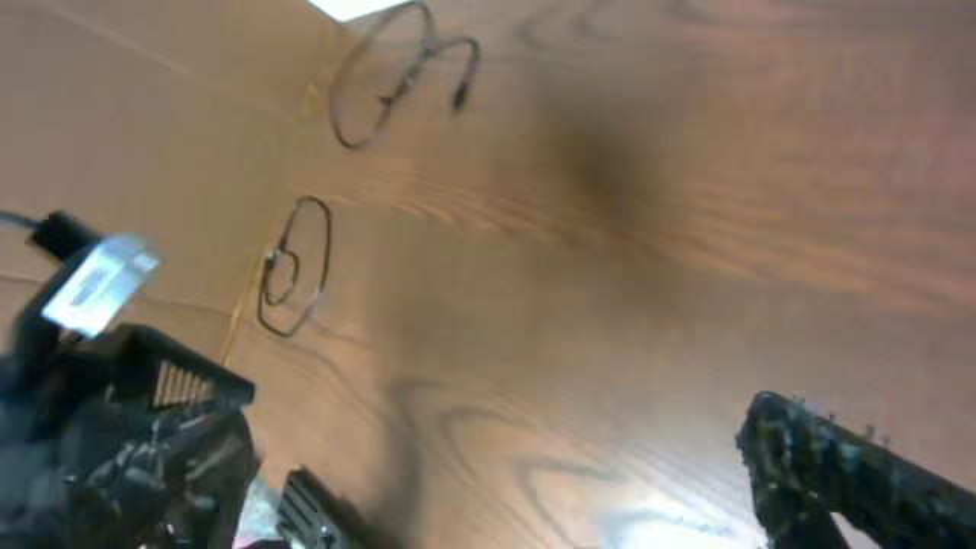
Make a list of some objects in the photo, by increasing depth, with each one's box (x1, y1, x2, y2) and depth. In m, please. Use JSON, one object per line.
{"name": "cardboard box", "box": [0, 0, 339, 317], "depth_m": 0.813}
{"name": "black cable", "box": [258, 195, 332, 337], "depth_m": 0.893}

